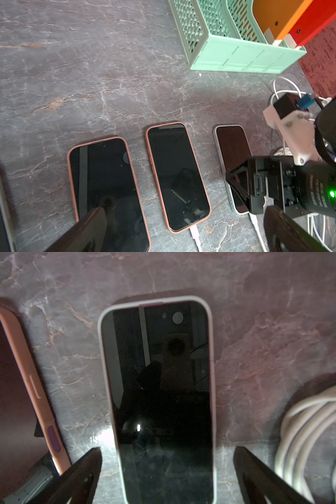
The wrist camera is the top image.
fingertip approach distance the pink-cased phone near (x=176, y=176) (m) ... 0.135
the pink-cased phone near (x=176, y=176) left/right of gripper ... left
